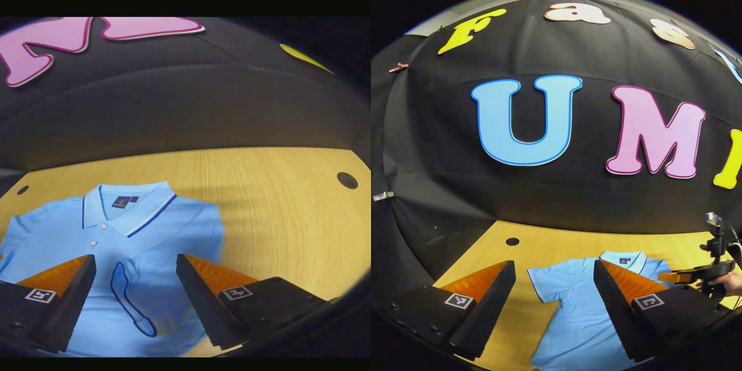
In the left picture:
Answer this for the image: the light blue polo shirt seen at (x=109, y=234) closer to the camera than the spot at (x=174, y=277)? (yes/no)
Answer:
No
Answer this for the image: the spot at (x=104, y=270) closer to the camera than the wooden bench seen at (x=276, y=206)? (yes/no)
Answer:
Yes
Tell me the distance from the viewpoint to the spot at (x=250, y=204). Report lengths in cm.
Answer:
26.7 cm
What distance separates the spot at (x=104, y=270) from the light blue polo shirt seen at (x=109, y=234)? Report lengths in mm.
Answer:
67 mm
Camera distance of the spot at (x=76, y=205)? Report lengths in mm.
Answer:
303 mm
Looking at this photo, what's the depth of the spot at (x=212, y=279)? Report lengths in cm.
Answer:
10.1 cm
